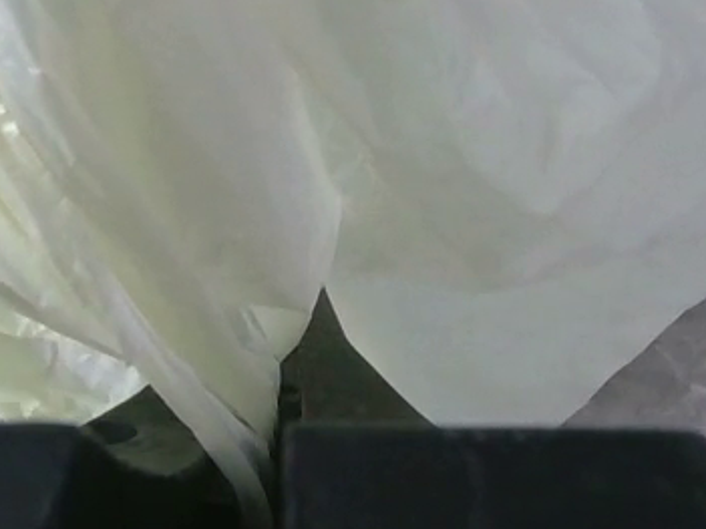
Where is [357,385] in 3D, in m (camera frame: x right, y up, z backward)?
(0.000, -0.014, -0.092)

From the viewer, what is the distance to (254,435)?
0.078 meters

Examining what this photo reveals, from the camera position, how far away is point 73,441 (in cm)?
3.6

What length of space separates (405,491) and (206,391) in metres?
0.060

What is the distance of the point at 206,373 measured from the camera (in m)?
0.095

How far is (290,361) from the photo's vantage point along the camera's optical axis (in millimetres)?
100

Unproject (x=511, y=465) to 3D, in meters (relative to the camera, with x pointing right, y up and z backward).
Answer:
(0.007, -0.008, -0.035)

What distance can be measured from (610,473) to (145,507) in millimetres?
27

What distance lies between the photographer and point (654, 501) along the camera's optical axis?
0.034m

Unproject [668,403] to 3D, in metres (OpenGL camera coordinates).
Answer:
(0.130, -0.057, -0.338)

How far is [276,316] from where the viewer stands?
0.385 ft

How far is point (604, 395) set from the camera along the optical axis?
0.345m

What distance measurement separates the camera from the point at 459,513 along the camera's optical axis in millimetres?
33

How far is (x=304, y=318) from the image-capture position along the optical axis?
11.7 cm
